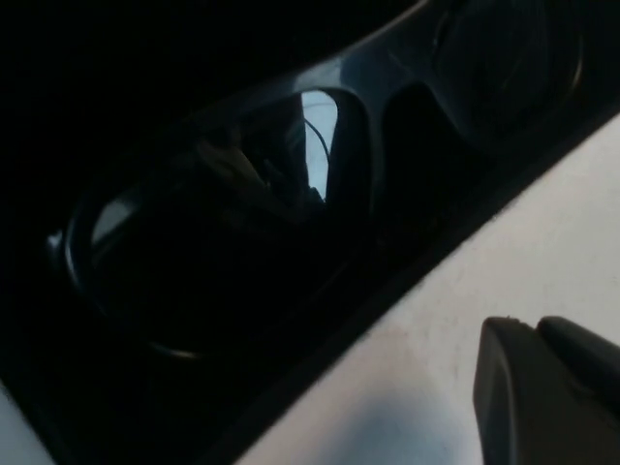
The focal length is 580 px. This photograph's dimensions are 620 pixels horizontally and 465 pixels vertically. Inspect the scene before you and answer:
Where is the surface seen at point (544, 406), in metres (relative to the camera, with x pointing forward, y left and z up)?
(0.077, -0.031, -0.022)

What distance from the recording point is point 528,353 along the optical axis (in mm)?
94

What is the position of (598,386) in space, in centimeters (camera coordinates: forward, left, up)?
(8.8, -4.3, -2.2)

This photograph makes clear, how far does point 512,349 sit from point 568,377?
12 millimetres

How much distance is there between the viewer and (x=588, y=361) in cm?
9.2

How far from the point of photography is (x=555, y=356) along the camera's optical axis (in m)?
0.093

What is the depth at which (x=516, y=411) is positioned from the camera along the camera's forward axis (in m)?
0.078

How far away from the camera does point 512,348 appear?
9.8cm

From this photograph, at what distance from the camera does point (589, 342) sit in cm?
9.9

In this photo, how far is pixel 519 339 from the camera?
9.9 cm

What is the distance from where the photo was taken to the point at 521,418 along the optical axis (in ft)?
0.253

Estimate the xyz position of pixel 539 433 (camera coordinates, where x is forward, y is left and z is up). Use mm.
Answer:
(70, -28, -23)

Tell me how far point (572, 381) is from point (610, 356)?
0.044 ft

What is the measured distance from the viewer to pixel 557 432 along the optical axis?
0.070 metres
